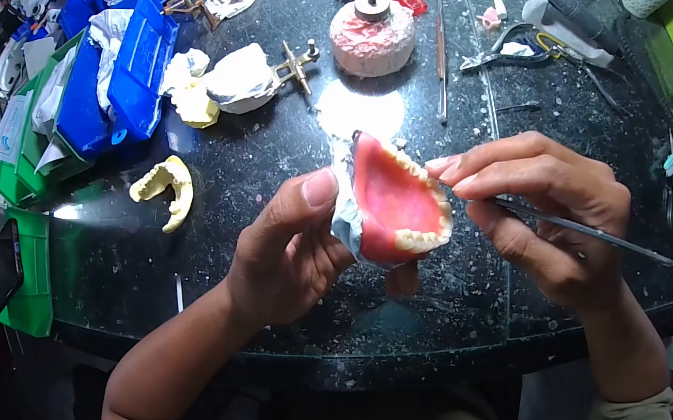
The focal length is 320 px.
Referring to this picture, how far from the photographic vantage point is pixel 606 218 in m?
0.106

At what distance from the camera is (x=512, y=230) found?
12.8 centimetres

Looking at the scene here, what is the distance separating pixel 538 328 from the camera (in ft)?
0.757

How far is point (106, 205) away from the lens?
0.293 metres

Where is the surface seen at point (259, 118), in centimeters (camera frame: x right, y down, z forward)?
(-7.3, -8.6, 28.4)

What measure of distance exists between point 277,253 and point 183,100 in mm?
224

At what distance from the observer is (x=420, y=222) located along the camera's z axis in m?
0.154

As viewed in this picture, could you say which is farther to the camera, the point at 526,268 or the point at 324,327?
the point at 324,327

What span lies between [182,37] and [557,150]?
399 millimetres

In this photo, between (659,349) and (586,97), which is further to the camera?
(586,97)

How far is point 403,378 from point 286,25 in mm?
369

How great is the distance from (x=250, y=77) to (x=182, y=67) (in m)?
0.103

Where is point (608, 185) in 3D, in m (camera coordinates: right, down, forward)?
(0.122, -0.014, 0.105)

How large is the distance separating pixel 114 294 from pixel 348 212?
312mm

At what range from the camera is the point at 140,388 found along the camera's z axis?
0.200 meters

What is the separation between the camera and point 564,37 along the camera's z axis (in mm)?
260

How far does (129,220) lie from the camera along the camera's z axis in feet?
0.944

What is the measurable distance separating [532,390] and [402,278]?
108.8cm

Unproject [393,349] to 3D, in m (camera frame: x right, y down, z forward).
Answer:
(0.045, 0.115, 0.242)

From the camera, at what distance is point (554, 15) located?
25.6 cm
